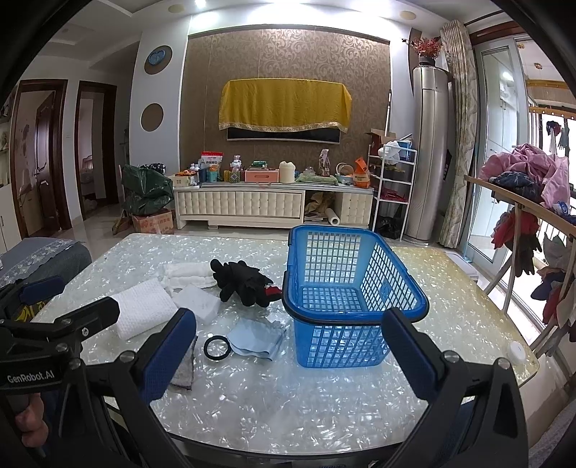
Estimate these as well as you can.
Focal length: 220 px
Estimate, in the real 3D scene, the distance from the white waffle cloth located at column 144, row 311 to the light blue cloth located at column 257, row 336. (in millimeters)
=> 199
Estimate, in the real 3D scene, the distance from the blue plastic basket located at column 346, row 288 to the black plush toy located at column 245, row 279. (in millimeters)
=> 215
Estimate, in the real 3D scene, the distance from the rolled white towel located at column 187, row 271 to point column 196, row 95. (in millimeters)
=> 2003
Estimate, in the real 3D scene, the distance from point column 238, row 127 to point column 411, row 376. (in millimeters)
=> 2018
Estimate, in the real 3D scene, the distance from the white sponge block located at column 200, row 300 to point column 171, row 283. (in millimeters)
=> 107
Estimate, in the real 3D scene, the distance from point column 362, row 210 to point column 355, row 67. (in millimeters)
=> 1390
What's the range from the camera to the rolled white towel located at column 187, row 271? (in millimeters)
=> 445
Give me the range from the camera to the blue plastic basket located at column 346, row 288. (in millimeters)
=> 459
